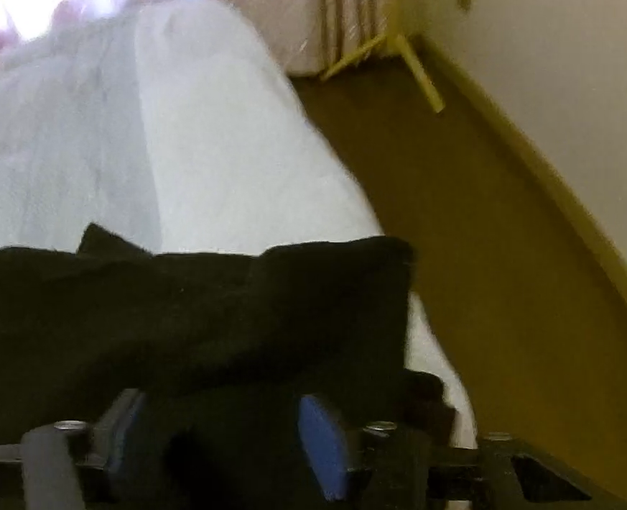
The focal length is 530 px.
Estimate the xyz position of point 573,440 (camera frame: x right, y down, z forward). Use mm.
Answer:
(581, 385, 1013)

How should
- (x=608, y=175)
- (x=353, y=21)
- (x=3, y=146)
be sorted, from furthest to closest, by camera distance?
(x=353, y=21)
(x=608, y=175)
(x=3, y=146)

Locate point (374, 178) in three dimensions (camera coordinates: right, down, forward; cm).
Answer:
(17.9, -21.7, 152.8)

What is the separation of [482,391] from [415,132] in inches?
34.73

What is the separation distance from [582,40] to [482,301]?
2.267 ft

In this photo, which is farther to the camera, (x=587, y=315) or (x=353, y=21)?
(x=353, y=21)

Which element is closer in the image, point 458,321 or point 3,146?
point 3,146

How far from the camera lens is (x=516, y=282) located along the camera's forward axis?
1282 mm

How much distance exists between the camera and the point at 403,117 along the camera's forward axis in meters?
1.72

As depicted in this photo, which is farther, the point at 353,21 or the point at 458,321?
the point at 353,21

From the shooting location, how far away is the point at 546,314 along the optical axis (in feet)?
4.00

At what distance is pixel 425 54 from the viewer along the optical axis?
1.91 m

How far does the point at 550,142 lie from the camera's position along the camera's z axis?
55.03 inches

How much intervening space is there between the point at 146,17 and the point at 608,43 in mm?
1040

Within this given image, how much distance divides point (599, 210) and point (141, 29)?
1178 millimetres

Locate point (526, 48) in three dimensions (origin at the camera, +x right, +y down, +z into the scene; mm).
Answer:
(628, -576, 1359)

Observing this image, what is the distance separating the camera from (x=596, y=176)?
124.3cm

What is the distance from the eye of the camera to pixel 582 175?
4.253 ft

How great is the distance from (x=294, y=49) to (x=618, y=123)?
1153 mm

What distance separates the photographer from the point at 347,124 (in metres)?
1.70

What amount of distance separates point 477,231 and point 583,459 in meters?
0.65

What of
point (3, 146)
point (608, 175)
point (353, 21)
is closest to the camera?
point (3, 146)

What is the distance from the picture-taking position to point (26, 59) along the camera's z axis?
95.7 centimetres
